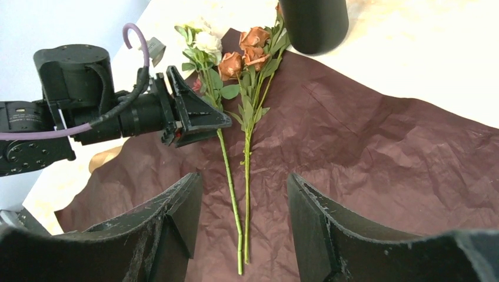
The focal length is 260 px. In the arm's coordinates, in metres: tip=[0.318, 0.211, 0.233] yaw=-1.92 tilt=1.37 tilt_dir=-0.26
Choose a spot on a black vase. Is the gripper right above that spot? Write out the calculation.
Black vase: pixel (316, 17)
Where the gripper would land: (311, 231)
Gap right in the image ≈ 0.055 m
Gap up in the image ≈ 0.282 m
Image right, in the arm's axes = (cos(yaw), sin(yaw)) = (cos(-1.92), sin(-1.92)) = (-0.342, -0.940)
Image up, in the arm's axes = (-sin(yaw), cos(yaw)) = (0.940, -0.342)
Move = gap right · image right + gap up · image up = 0.055 · (-0.342, -0.940) + 0.282 · (0.940, -0.342) = (0.246, -0.148) m
New position = tip + move = (0.318, 0.211) + (0.246, -0.148) = (0.564, 0.063) m
Distance to move = √(0.246² + (-0.148)²) = 0.287 m
Lined up (within 0.02 m)? 0.287 ≥ 0.02, so no
